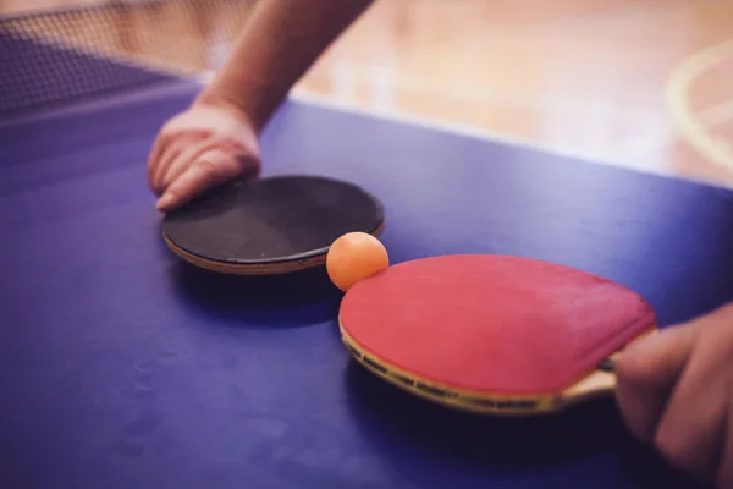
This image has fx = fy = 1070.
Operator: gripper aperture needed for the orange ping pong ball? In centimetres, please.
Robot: 3.8cm
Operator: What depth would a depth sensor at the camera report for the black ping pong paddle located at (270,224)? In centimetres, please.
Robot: 73.6cm
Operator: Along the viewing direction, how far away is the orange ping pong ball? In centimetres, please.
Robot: 65.5cm
